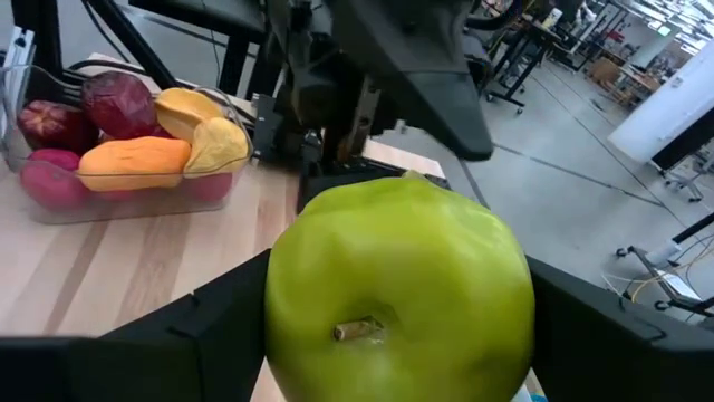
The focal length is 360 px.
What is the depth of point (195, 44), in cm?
256.6
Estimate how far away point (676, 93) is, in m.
5.120
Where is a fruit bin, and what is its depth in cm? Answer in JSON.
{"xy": [52, 135], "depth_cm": 41.1}
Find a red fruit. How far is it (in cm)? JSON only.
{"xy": [117, 102], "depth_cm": 42.8}
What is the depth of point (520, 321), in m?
0.080
